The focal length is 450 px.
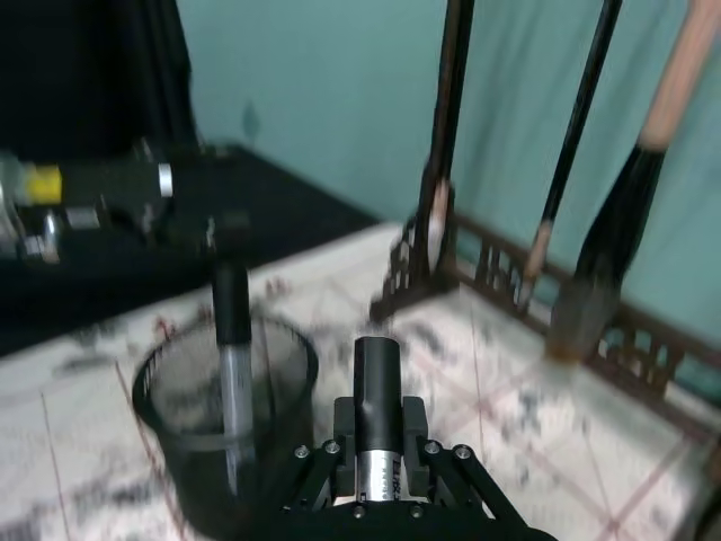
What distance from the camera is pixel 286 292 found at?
16.70 inches

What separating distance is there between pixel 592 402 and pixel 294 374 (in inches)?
8.56

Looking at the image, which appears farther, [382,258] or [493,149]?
[382,258]

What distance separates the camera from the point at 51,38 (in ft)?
2.324

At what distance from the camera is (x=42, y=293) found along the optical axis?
41.0cm

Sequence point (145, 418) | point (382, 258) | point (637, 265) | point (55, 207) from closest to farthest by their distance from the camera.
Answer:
point (145, 418) < point (55, 207) < point (637, 265) < point (382, 258)

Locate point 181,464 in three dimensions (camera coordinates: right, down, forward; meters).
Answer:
(-0.081, 0.090, 0.203)

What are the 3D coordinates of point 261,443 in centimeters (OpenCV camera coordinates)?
(-4.3, 7.9, 20.1)

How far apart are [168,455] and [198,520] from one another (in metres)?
0.051

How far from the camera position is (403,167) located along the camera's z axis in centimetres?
50.0

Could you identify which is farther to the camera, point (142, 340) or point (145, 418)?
point (142, 340)

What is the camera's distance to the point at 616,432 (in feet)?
0.975

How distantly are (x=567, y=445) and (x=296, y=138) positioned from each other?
0.521m

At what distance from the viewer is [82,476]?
26.7cm

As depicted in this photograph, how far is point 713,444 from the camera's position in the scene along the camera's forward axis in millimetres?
229

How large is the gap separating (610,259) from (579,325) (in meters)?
0.041

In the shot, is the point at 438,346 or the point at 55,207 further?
the point at 438,346

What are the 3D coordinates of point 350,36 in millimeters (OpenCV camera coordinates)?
(-8, -262, 494)

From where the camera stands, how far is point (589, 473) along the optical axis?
27.2 centimetres

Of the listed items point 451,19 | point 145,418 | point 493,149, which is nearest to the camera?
point 145,418

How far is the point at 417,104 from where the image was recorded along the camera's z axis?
1.499 ft

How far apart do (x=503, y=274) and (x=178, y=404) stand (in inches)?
9.06

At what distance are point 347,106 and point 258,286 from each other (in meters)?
0.255
